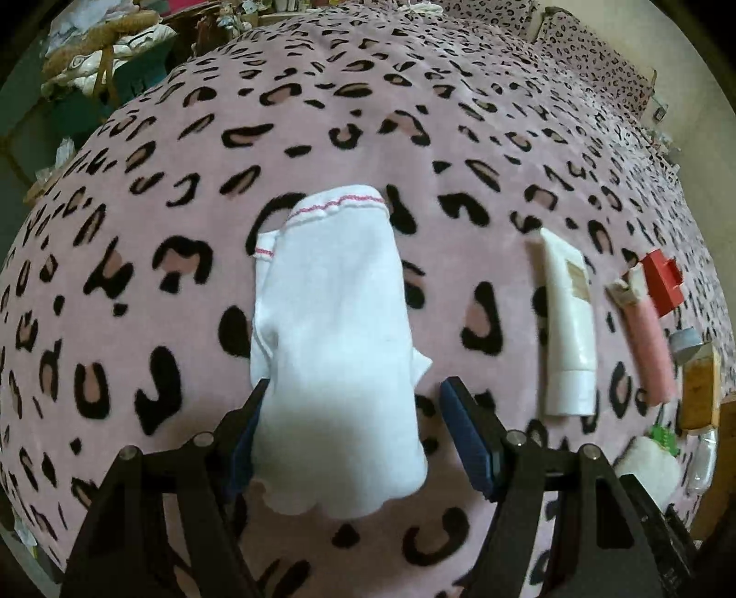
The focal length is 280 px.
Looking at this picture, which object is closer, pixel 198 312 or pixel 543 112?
pixel 198 312

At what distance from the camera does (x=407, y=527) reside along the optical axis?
0.10m

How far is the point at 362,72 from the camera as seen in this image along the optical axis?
0.668 feet

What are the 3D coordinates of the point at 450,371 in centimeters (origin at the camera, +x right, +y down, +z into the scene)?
(4.0, 2.8, 11.8)

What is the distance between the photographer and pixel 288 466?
0.291ft

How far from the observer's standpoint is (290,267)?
112 millimetres

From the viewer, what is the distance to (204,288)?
12.0 centimetres

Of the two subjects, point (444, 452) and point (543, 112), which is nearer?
point (444, 452)

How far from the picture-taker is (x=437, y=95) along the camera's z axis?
20.0cm

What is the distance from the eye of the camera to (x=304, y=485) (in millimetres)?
89

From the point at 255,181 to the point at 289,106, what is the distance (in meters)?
0.09

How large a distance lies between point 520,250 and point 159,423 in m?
0.21

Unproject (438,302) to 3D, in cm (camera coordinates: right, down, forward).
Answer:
(3.6, -0.2, 12.8)

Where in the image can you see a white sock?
[330, 332]

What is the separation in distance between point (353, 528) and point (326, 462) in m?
0.04

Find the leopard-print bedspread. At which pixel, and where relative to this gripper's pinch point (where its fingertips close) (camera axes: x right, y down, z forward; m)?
[322,138], offset (-0.025, -0.145, 0.029)

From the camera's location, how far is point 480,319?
12.7 centimetres

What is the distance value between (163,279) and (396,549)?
172mm

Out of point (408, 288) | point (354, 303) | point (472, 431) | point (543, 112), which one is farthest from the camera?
point (543, 112)
